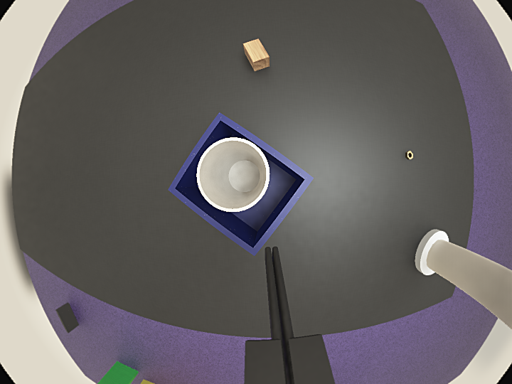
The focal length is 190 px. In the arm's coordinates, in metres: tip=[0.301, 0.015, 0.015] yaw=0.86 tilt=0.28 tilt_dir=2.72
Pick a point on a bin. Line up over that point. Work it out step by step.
Bin: at (255, 215)
Going straight down, the gripper lands at: (271, 227)
Offset right in the picture ≈ -0.022 m
Offset up in the picture ≈ 0.000 m
Picture right, in the arm's axes = (cos(yaw), sin(yaw)) = (cos(0.86), sin(0.86)) = (0.652, 0.758)
Picture up, in the arm's axes = (-sin(yaw), cos(yaw)) = (-0.758, 0.652)
Move = offset right × picture right + offset up × picture up = -0.022 × (0.652, 0.758) + 0.000 × (-0.758, 0.652) = (-0.014, -0.017) m
Target = tip + move = (0.301, 0.015) + (-0.014, -0.017) = (0.287, -0.002) m
Length of the move = √((-0.014)² + (-0.017)²) = 0.022 m
Lined up to begin with (within 0.02 m)? 0.022 ≥ 0.02, so no
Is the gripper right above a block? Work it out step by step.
Block: at (257, 55)
Going straight down, the gripper lands at: (271, 227)
Offset right in the picture ≈ -0.012 m
Offset up in the picture ≈ 0.236 m
Picture right, in the arm's axes = (cos(yaw), sin(yaw)) = (cos(0.86), sin(0.86)) = (0.652, 0.758)
Picture up, in the arm's axes = (-sin(yaw), cos(yaw)) = (-0.758, 0.652)
Move = offset right × picture right + offset up × picture up = -0.012 × (0.652, 0.758) + 0.236 × (-0.758, 0.652) = (-0.187, 0.145) m
Target = tip + move = (0.301, 0.015) + (-0.187, 0.145) = (0.114, 0.160) m
Length of the move = √((-0.187)² + 0.145²) = 0.237 m
Lined up (within 0.02 m)? 0.237 ≥ 0.02, so no
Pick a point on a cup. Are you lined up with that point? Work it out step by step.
Cup: at (232, 174)
Going straight down, the gripper lands at: (271, 227)
Offset right in the picture ≈ -0.052 m
Offset up in the picture ≈ 0.059 m
Picture right, in the arm's axes = (cos(yaw), sin(yaw)) = (cos(0.86), sin(0.86)) = (0.652, 0.758)
Picture up, in the arm's axes = (-sin(yaw), cos(yaw)) = (-0.758, 0.652)
Move = offset right × picture right + offset up × picture up = -0.052 × (0.652, 0.758) + 0.059 × (-0.758, 0.652) = (-0.079, -0.001) m
Target = tip + move = (0.301, 0.015) + (-0.079, -0.001) = (0.222, 0.014) m
Length of the move = √((-0.079)² + (-0.001)²) = 0.079 m
Lined up (within 0.02 m)? 0.079 ≥ 0.02, so no
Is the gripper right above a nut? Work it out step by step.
Nut: at (407, 155)
Going straight down, the gripper lands at: (271, 227)
Offset right in the picture ≈ 0.231 m
Offset up in the picture ≈ 0.088 m
Picture right, in the arm's axes = (cos(yaw), sin(yaw)) = (cos(0.86), sin(0.86)) = (0.652, 0.758)
Picture up, in the arm's axes = (-sin(yaw), cos(yaw)) = (-0.758, 0.652)
Move = offset right × picture right + offset up × picture up = 0.231 × (0.652, 0.758) + 0.088 × (-0.758, 0.652) = (0.084, 0.232) m
Target = tip + move = (0.301, 0.015) + (0.084, 0.232) = (0.385, 0.247) m
Length of the move = √(0.084² + 0.232²) = 0.247 m
Lined up (within 0.02 m)? 0.247 ≥ 0.02, so no
